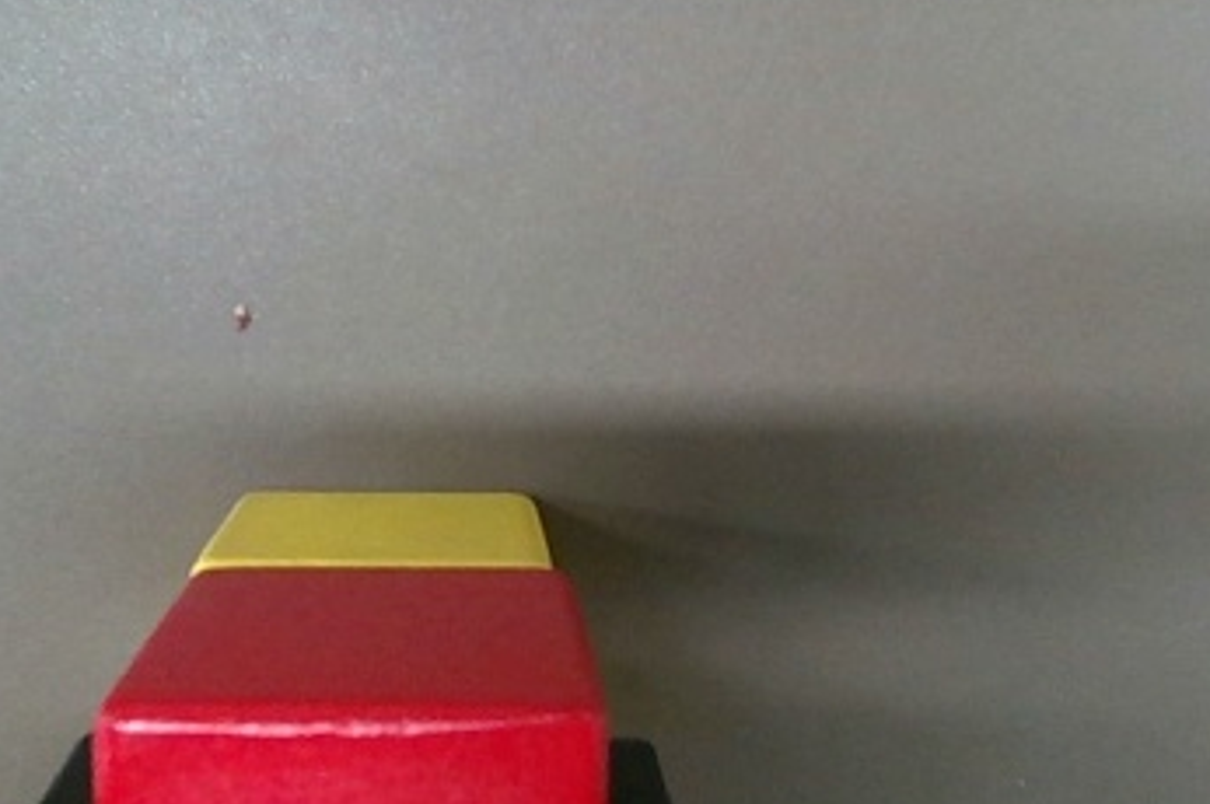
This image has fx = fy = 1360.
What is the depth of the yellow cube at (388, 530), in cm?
19.8
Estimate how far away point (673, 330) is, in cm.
22.6
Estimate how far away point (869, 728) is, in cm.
23.1
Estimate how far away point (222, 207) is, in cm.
22.5
